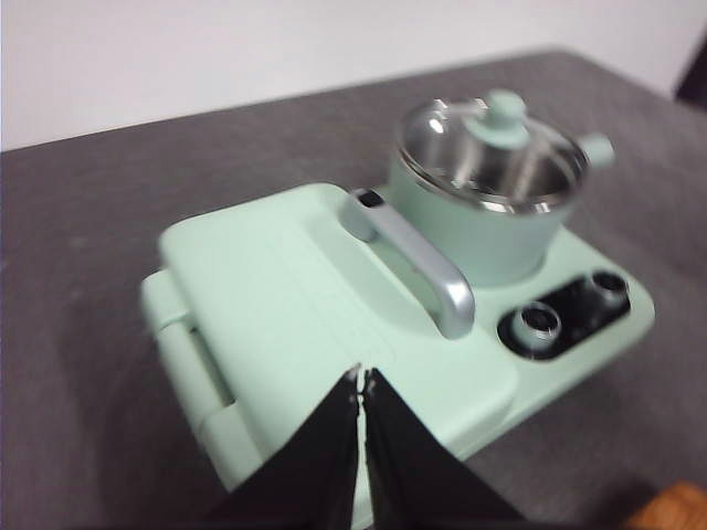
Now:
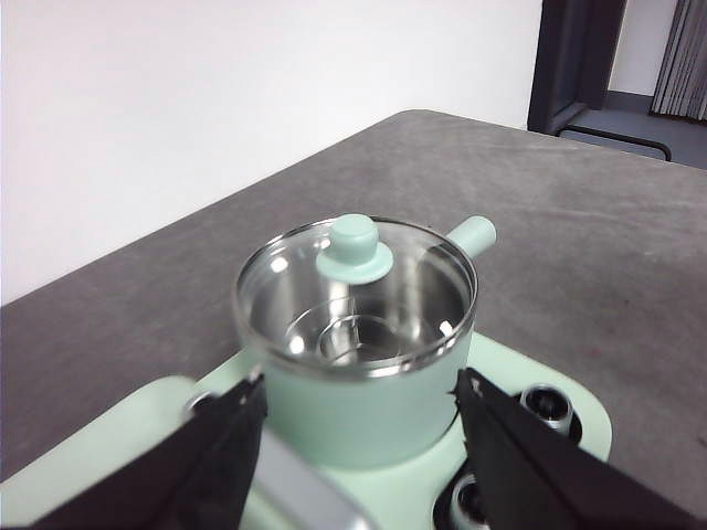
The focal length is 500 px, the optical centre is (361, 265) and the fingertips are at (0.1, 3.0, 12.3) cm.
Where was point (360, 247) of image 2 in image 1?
[508, 117]
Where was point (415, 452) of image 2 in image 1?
[499, 283]
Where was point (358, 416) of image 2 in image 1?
[465, 237]
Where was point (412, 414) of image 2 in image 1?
[504, 250]
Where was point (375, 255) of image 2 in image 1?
[516, 130]
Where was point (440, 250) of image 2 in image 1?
[561, 150]
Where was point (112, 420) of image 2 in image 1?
[283, 199]
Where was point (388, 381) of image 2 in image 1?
[495, 215]
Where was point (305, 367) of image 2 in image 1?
[439, 189]
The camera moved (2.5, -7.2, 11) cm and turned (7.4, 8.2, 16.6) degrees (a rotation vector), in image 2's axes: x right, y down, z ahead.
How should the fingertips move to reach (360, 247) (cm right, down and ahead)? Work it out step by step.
Same point in image 1: (508, 117)
Lens distortion: small
Corrected for the turn = (508, 117) rotated by (-7.4, -8.2, -16.6) degrees = (394, 164)
Disparity in y = 164 - 247 = -83 px
Pixels from centre = 164 - 265 = -101 px
Depth = (focal length * move down - pixels from centre * move ahead) / disparity = (500 * (-7.2) - (-101) * 11) / (-83) = (-3600 - (-1111)) / (-83) = -2489 / (-83) = 30.0 cm
Right of the camera = (x - centre x) * depth / focal length = (360 - 361) * 30.0 / 500 = -0.1 cm
Down from the camera = (y - centre y) * depth / focal length = (247 - 265) * 30.0 / 500 = -1.1 cm
From the fingertips = (right, down, depth) - fingertips = (-0.1, -1.1, 30.0) - (0.1, 3.0, 12.3) = (-0.2, -4.1, 17.7) cm
Between the fingers? no
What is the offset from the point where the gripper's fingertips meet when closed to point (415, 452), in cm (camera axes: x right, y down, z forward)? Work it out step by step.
Same point in image 1: (499, 283)
Lens distortion: small
Corrected for the turn = (499, 283) rotated by (-7.4, -8.2, -16.6) degrees = (435, 317)
Disparity in y = 317 - 452 = -135 px
Pixels from centre = 317 - 265 = 52 px
Depth = (focal length * move down - pixels from centre * move ahead) / disparity = (500 * (-7.2) - 52 * 11) / (-135) = (-3600 - 572) / (-135) = -4172 / (-135) = 30.9 cm
Right of the camera = (x - centre x) * depth / focal length = (415 - 361) * 30.9 / 500 = 3.3 cm
Down from the camera = (y - centre y) * depth / focal length = (452 - 265) * 30.9 / 500 = 11.6 cm
From the fingertips = (right, down, depth) - fingertips = (3.3, 11.6, 30.9) - (0.1, 3.0, 12.3) = (3.2, 8.6, 18.6) cm
Between the fingers? no
